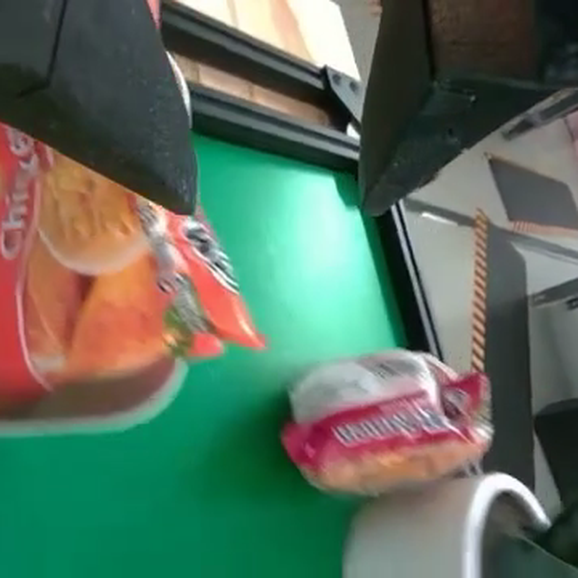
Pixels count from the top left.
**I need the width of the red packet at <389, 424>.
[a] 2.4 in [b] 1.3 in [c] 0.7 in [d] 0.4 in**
a

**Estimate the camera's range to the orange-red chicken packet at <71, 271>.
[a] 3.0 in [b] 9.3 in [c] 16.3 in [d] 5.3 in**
d

